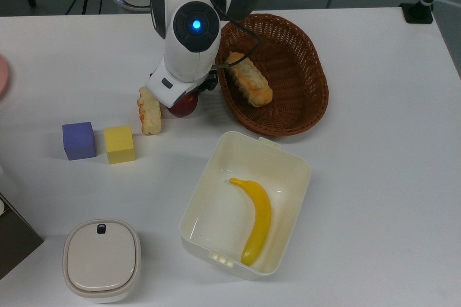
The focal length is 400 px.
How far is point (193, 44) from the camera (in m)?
0.59
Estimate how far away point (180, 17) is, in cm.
58.7
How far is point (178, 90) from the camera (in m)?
0.73
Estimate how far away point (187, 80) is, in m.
0.71
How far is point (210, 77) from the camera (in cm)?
83.9
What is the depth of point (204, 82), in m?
0.89
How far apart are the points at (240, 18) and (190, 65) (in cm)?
14.1
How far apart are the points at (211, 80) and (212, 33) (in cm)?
25.2
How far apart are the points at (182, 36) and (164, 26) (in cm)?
6.8
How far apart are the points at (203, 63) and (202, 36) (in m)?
0.05
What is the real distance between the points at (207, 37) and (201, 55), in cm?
2.8
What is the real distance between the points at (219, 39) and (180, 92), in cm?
14.3
